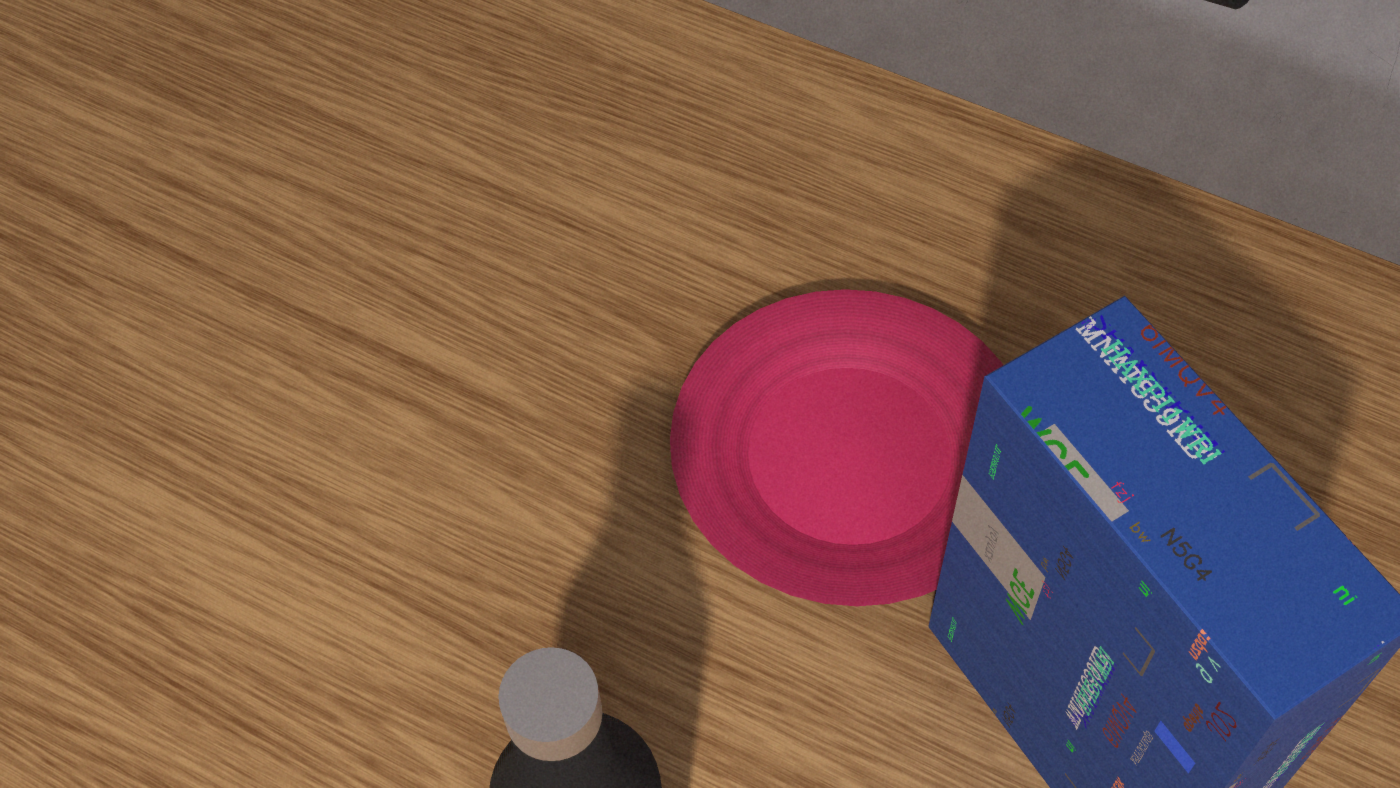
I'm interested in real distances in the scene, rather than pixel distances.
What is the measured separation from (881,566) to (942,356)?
11.6cm

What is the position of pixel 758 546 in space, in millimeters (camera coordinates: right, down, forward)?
(26, 69, 786)

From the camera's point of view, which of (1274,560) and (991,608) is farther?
(991,608)

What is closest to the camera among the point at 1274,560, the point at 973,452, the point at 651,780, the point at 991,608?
the point at 1274,560

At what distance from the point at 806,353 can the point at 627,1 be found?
0.846 feet

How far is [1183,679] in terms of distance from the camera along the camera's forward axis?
1.870 ft

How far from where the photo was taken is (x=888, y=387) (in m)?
0.838

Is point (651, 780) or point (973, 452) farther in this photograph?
point (973, 452)

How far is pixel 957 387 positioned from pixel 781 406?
85 millimetres

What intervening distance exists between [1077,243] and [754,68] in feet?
0.663

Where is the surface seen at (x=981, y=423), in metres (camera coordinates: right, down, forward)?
(0.100, 0.010, 0.614)

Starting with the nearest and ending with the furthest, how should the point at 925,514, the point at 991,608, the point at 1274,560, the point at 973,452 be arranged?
the point at 1274,560, the point at 973,452, the point at 991,608, the point at 925,514

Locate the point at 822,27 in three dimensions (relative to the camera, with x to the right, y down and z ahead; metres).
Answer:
(0.127, -0.380, 1.799)

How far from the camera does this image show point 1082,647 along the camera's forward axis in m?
0.632

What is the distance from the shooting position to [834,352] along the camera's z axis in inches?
33.26

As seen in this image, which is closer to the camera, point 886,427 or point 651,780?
point 651,780

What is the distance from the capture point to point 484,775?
0.748m

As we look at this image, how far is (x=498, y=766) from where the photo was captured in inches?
23.47

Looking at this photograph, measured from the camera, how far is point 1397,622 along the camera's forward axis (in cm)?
54.2

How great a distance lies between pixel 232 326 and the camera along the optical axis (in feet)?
2.854

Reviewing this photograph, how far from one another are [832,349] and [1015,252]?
0.114 m

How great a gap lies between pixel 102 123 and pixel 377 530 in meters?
0.302

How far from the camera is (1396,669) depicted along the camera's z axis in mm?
762
